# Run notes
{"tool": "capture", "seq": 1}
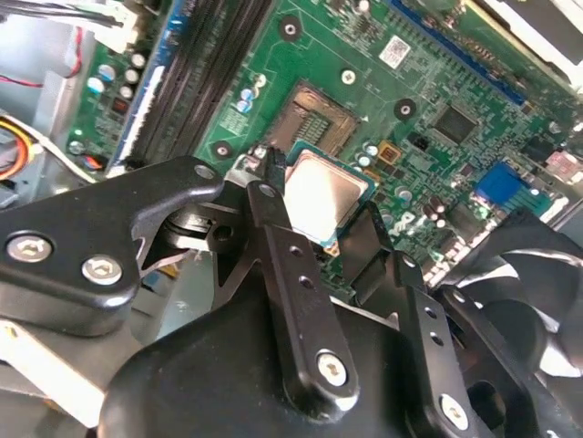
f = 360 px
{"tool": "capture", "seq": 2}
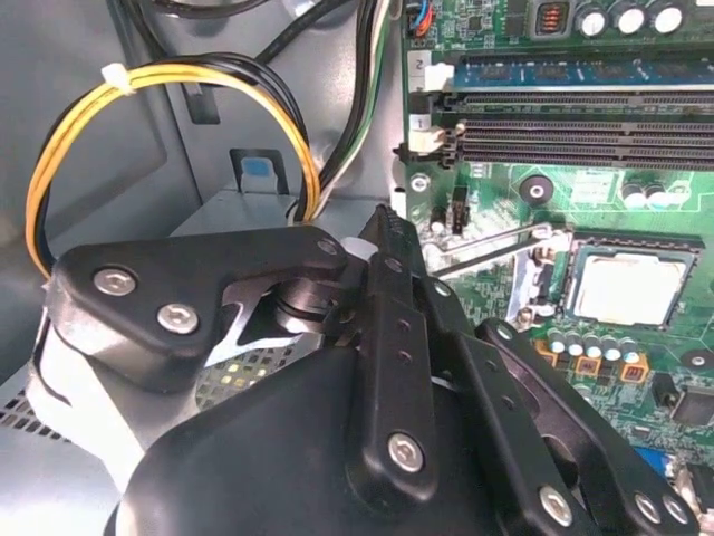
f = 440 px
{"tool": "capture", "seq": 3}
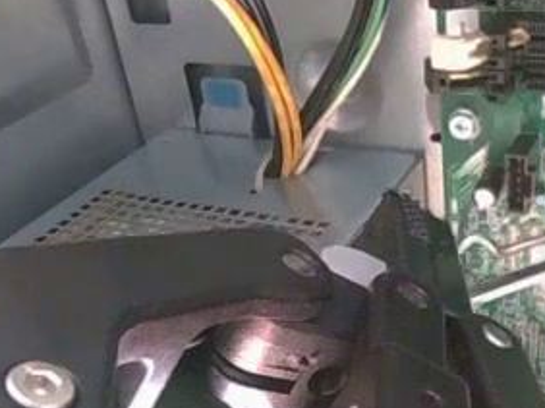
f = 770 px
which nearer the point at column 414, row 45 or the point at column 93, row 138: the point at column 414, row 45
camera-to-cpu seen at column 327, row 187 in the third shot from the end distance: 14.9 cm
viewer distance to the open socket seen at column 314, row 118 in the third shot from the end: 20.0 cm
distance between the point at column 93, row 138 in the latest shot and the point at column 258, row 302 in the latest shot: 15.2 cm
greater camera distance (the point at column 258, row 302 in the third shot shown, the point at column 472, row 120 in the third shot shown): the point at column 472, row 120 in the third shot shown
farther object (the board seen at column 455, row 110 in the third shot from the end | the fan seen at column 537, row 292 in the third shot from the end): the board
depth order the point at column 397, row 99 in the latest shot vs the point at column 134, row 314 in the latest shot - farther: the point at column 397, row 99 in the latest shot
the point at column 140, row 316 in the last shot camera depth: 9.1 cm
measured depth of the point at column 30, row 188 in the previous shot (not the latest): 12.5 cm
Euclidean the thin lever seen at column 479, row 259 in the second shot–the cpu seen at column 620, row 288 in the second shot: 5.5 cm
